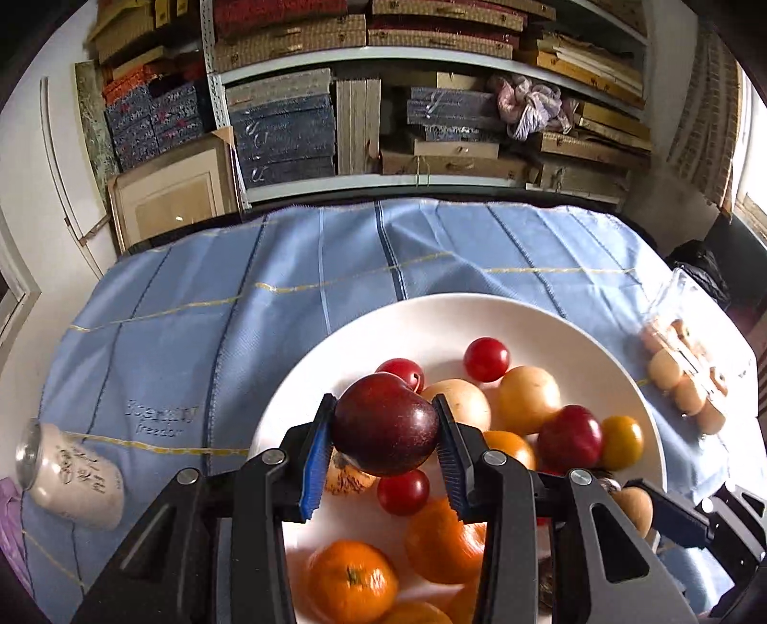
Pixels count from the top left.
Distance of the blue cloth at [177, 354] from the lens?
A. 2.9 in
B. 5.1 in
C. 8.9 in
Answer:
C.
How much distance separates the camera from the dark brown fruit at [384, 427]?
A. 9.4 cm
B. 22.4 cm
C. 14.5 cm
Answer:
A.
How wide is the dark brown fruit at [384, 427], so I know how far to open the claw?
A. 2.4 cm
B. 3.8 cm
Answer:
B.
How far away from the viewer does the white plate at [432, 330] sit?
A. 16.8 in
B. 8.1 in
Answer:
B.
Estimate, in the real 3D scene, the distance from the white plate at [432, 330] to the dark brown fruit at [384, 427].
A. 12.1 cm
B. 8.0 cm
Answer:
A.
